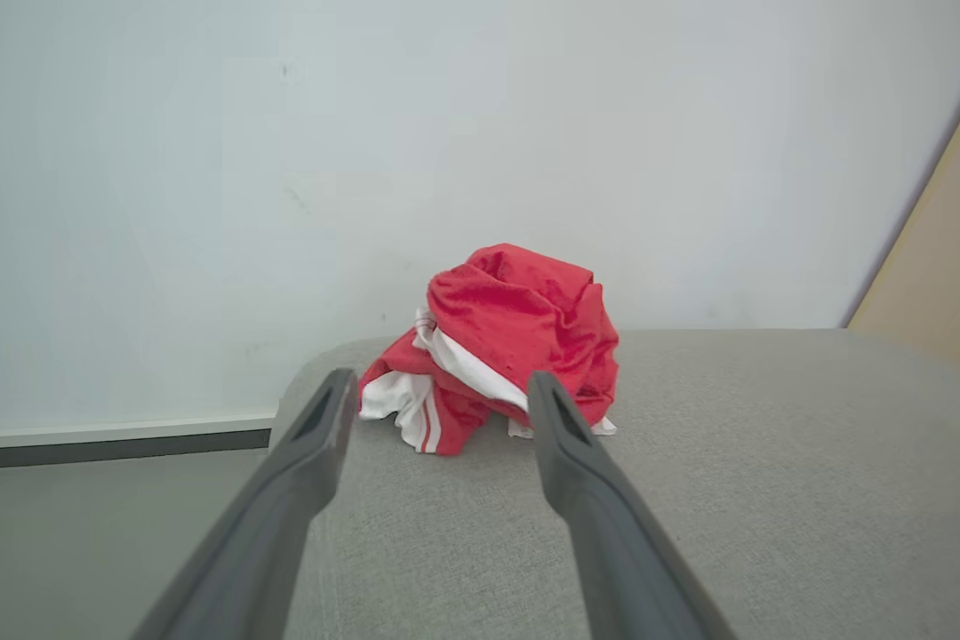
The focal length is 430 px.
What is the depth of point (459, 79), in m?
0.577
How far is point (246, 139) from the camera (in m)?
0.539
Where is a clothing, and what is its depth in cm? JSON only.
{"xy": [512, 338], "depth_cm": 26.2}
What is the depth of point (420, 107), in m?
0.580
